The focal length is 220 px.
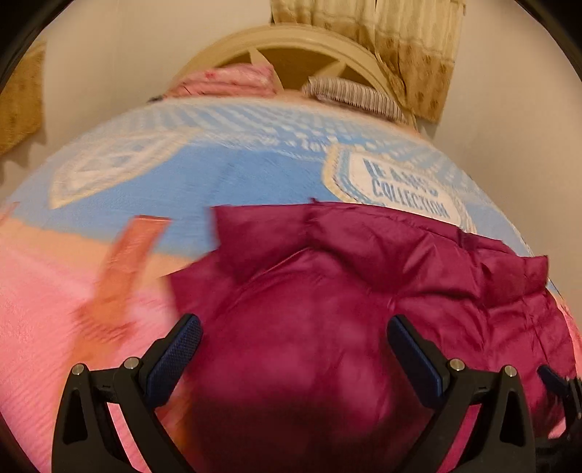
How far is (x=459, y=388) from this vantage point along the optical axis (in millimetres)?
46

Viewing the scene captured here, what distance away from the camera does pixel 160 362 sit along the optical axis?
2.48 inches

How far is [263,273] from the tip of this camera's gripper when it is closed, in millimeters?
29

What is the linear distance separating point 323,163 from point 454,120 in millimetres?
1791

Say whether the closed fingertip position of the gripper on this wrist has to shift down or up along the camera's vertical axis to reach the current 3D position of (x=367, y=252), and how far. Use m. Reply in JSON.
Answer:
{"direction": "up", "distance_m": 0.033}

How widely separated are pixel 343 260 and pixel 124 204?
0.824 ft

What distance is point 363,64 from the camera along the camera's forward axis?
107.4 cm

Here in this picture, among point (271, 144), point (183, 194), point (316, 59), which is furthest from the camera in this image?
point (316, 59)

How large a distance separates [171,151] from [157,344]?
1.176 feet

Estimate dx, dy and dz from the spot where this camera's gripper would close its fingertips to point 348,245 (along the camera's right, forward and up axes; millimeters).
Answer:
(35, 9, 38)

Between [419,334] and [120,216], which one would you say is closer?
[419,334]

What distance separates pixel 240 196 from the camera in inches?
9.80

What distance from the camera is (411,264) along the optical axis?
13.7cm

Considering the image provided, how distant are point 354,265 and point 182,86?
1.322 metres

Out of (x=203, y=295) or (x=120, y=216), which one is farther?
(x=120, y=216)

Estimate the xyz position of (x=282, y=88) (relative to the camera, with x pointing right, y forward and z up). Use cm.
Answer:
(-7.4, 125.9, 112.6)

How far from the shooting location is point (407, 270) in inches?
5.41

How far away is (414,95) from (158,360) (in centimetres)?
182.1

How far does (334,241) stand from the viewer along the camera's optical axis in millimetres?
140

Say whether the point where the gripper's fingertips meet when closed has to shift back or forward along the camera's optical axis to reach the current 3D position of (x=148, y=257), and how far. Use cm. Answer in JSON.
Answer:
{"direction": "forward", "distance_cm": 3.8}

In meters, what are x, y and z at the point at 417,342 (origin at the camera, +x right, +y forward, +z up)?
(0.051, 0.077, -0.038)

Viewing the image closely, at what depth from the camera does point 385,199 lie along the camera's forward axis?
0.312 metres

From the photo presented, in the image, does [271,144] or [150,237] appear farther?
[271,144]

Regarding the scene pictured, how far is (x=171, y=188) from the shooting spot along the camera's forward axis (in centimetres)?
24.1

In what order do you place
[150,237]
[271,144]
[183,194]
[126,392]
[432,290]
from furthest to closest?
[271,144] > [183,194] > [150,237] > [432,290] > [126,392]

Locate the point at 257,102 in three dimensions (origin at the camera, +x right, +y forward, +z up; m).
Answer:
(-0.149, 0.786, 0.624)

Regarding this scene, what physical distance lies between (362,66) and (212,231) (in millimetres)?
1617
